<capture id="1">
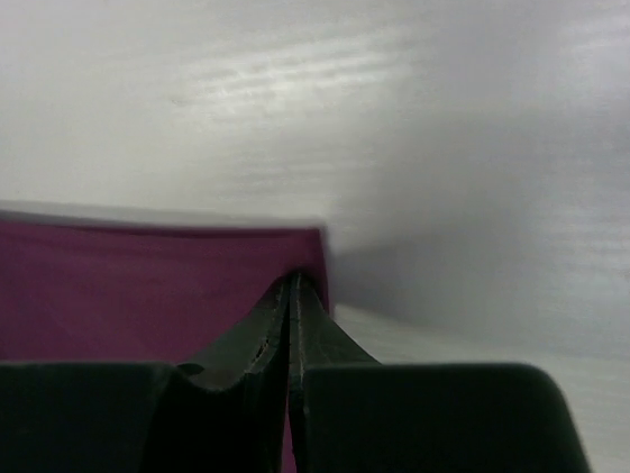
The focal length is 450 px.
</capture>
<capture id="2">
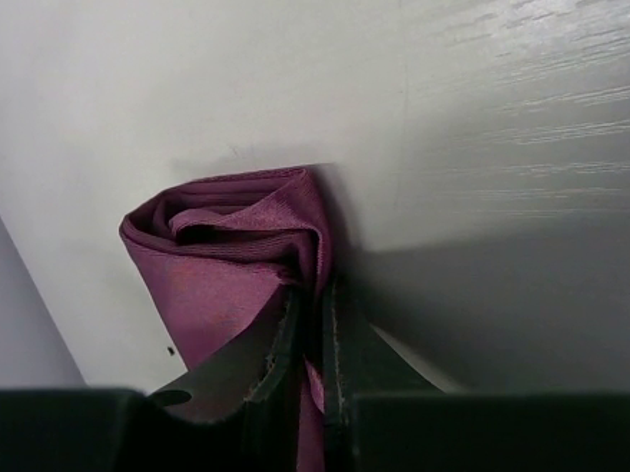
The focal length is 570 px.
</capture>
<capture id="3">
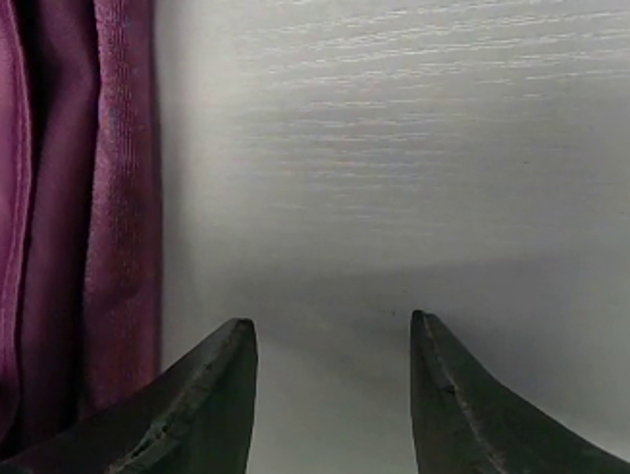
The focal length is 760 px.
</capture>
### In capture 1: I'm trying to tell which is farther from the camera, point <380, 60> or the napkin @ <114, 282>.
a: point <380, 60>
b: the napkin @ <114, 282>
b

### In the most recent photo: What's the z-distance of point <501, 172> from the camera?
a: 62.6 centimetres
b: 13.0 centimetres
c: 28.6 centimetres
b

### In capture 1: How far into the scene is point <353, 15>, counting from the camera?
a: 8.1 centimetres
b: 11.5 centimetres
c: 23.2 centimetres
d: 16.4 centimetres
b

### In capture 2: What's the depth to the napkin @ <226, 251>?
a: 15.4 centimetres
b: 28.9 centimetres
a

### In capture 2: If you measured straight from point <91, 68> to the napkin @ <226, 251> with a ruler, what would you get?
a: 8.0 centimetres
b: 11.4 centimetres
b

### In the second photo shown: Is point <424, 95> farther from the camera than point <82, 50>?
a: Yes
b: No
b

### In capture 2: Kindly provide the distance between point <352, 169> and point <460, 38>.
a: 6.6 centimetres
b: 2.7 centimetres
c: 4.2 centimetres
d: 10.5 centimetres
c

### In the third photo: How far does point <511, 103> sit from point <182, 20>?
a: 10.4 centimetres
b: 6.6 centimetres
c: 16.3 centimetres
b

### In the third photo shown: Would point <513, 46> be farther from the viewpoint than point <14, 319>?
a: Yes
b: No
b

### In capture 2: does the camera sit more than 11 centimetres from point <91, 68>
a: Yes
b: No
a

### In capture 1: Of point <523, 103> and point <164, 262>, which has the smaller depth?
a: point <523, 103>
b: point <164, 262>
a

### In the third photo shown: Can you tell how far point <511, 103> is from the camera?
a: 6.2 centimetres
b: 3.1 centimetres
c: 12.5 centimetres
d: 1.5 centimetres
c

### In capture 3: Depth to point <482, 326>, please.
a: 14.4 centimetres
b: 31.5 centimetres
a

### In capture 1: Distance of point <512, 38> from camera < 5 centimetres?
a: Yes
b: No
b

